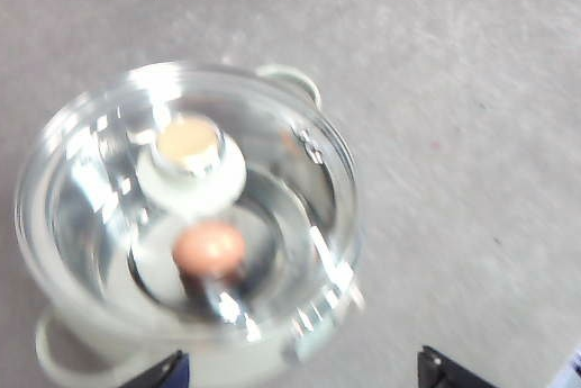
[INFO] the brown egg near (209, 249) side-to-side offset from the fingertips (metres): left by 0.058
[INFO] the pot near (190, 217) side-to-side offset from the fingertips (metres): left by 0.072
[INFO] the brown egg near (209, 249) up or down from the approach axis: down
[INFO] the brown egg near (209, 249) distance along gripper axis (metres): 0.180
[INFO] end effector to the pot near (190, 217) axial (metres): 0.200
